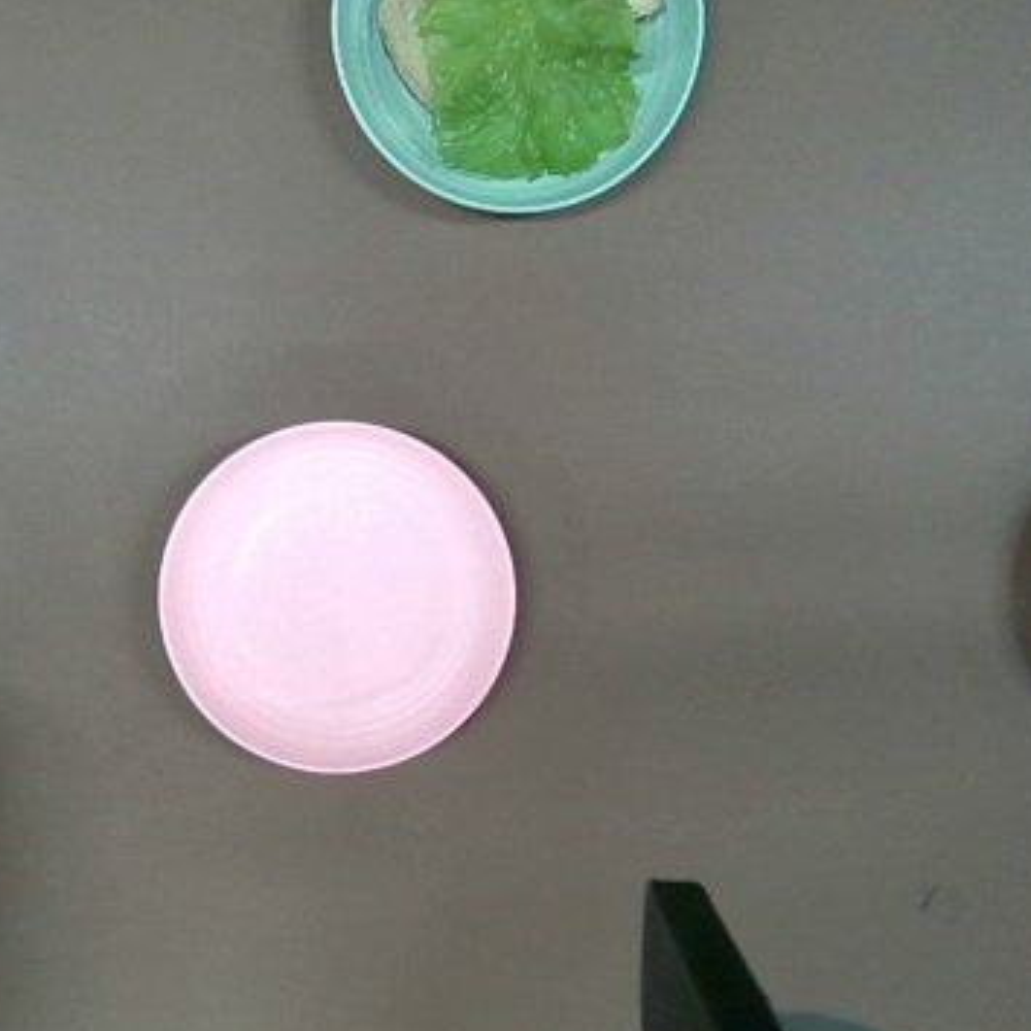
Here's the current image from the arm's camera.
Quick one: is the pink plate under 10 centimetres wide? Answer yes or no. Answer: No
